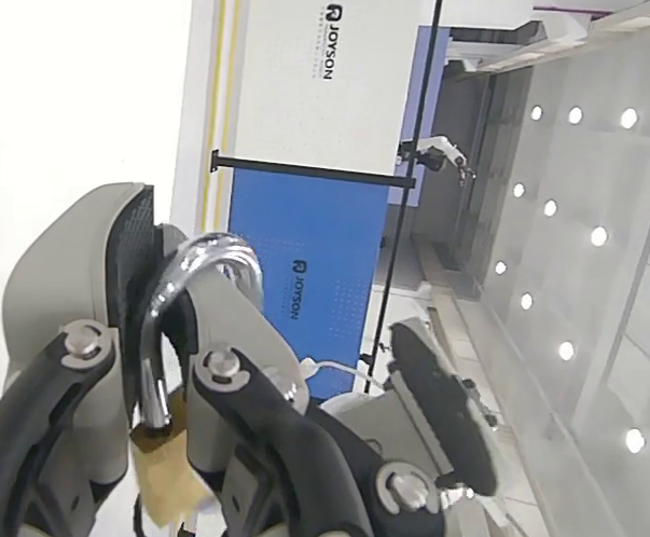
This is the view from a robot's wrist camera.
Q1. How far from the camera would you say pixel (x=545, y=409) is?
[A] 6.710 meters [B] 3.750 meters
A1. [A] 6.710 meters

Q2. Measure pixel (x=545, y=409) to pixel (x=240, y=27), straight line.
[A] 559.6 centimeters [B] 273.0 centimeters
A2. [A] 559.6 centimeters

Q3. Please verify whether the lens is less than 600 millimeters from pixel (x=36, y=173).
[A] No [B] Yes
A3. [B] Yes

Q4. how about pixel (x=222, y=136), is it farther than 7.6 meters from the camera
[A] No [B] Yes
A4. [A] No

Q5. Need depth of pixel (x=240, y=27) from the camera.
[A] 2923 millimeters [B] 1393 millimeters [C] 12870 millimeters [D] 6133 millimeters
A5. [A] 2923 millimeters

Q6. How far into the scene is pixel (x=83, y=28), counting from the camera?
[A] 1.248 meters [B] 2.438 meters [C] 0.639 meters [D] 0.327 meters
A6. [D] 0.327 meters

